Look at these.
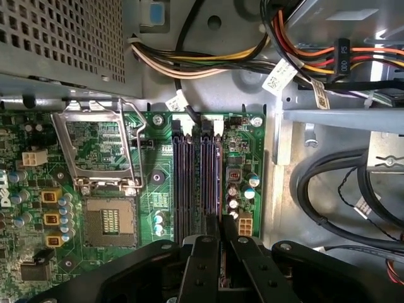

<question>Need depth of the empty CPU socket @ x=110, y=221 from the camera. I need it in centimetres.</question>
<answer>19.7</answer>
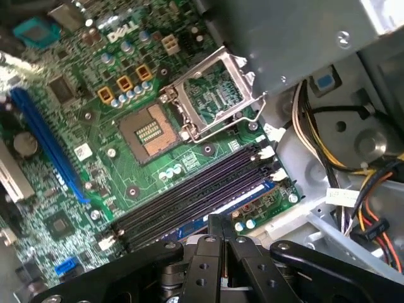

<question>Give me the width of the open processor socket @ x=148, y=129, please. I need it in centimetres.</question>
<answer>3.9</answer>
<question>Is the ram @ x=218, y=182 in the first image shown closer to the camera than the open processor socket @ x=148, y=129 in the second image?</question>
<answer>yes</answer>
